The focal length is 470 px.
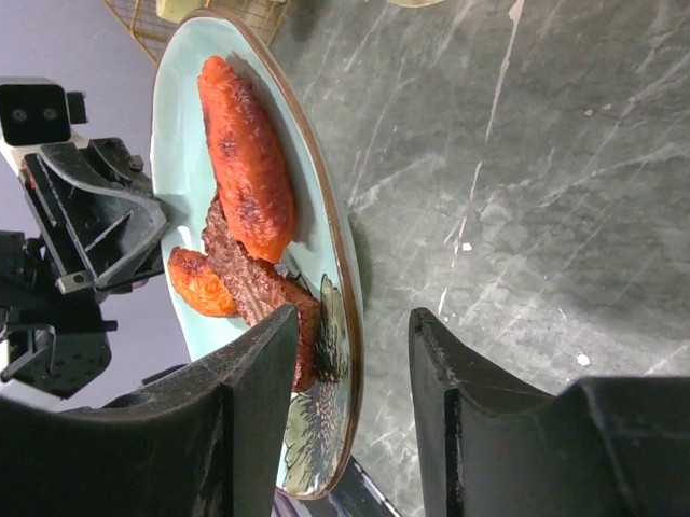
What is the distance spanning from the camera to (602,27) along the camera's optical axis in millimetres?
253

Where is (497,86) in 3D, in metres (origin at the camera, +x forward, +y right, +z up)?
(0.313, 0.105, 0.118)

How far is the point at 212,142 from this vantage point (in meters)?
0.16

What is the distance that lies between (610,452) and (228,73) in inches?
6.30

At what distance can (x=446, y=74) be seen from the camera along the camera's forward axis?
1.155 feet

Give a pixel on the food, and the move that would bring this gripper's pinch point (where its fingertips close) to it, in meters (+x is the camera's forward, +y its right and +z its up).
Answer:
[246, 162], offset (0.002, -0.034, 0.049)

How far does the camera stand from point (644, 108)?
23.7 centimetres

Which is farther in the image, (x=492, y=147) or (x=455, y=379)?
(x=492, y=147)

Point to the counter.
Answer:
(575, 162)

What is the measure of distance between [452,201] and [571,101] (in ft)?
0.36

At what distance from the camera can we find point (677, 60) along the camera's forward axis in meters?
0.22

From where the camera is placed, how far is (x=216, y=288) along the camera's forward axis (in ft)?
0.68

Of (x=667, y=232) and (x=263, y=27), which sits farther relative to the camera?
(x=263, y=27)

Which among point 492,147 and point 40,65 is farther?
point 40,65

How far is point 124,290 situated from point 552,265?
0.958 feet

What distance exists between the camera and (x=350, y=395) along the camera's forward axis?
14.5 cm

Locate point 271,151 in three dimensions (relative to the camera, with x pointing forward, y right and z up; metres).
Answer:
(0.153, -0.024, 0.035)

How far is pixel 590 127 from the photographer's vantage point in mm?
262

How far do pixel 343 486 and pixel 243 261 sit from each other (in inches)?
15.43
